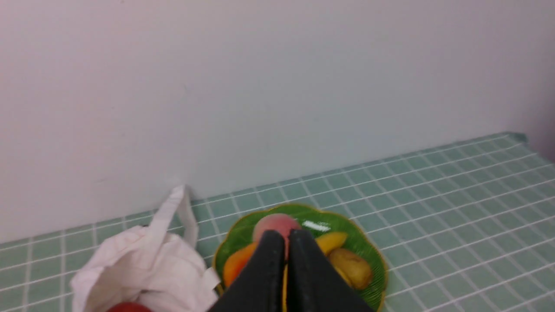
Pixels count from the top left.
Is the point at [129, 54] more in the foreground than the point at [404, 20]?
Yes.
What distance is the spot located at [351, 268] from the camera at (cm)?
Approximately 55.5 cm.
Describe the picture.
A dark gripper reaches over a green plate of fruit-like items beside a crumpled white cloth item holding something red, on a grid-lined surface with a plain pale wall behind.
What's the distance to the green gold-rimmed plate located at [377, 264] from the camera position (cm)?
Approximately 58.5 cm.
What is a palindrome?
A palindrome is a word or phrase that reads the same forwards and backwards.
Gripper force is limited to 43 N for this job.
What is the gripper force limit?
The gripper force limit is 43 N.
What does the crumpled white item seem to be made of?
Soft fabric
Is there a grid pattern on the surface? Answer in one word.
Yes
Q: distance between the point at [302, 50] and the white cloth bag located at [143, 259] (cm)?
Approximately 37.9 cm.
